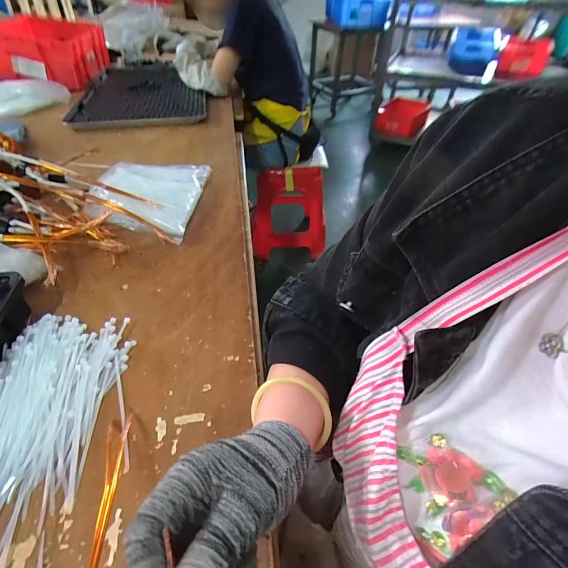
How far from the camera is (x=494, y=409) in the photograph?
0.189 metres

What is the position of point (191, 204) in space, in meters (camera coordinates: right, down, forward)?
(-0.179, -0.154, 0.622)

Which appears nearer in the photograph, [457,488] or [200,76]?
[457,488]

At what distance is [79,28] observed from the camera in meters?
1.312

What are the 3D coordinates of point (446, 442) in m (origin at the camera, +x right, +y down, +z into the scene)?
(0.101, 0.098, 0.199)

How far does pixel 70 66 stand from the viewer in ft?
3.590

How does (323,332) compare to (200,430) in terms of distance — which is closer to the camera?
(323,332)

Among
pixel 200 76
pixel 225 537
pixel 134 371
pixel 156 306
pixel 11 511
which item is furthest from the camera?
pixel 200 76

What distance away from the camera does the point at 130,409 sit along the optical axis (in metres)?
0.365

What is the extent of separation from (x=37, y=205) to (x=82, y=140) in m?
0.411

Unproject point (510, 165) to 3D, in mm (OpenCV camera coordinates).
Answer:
(127, -66, 180)

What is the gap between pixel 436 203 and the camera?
201 mm

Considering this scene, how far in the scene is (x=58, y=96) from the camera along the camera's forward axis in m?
0.986

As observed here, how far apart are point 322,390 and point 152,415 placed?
0.206 metres

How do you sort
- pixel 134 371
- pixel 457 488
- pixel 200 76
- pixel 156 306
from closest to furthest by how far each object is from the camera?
pixel 457 488
pixel 134 371
pixel 156 306
pixel 200 76

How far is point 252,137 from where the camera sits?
4.141ft

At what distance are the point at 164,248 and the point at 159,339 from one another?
0.191 m

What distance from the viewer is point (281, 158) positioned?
1399 mm

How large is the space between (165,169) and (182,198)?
4.35 inches

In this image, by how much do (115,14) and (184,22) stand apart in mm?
291

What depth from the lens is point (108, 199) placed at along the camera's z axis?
56.2 cm

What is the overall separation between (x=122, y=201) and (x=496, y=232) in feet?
1.865
